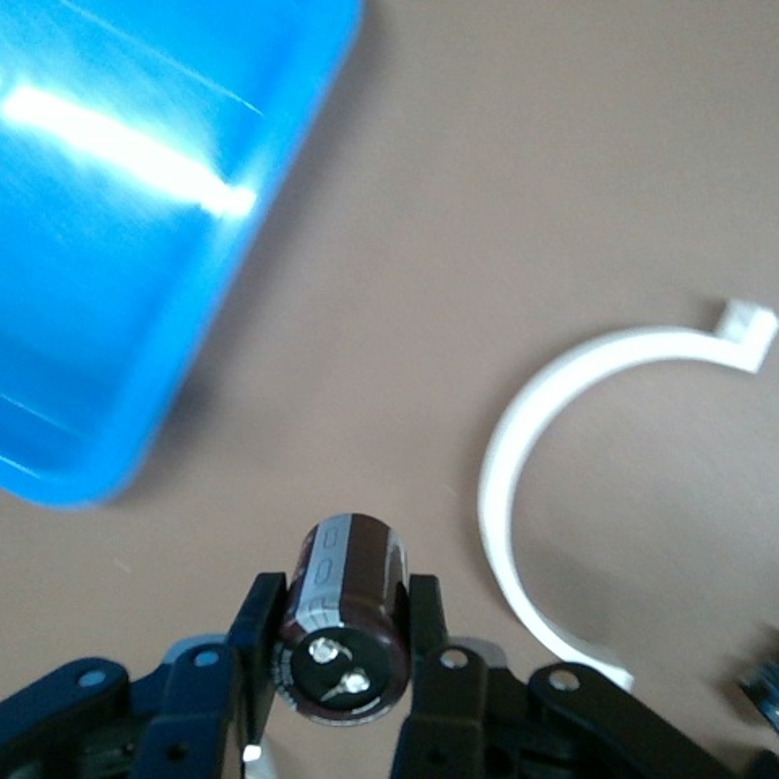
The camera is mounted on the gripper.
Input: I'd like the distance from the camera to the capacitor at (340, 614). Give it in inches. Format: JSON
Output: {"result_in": 4.9}
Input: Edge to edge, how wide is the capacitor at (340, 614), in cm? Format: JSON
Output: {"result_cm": 2.6}
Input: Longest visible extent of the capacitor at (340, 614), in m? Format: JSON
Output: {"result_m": 0.048}
